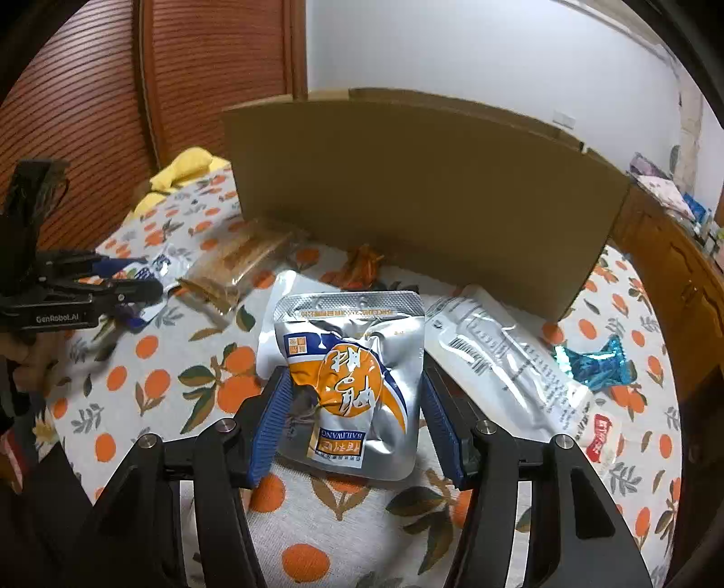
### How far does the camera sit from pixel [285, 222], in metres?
0.241

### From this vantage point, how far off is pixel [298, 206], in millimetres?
220

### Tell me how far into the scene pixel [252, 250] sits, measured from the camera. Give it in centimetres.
20.1

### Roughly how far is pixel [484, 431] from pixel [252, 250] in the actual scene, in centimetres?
19.1

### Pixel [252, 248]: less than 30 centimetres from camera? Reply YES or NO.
YES

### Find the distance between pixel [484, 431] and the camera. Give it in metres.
0.070

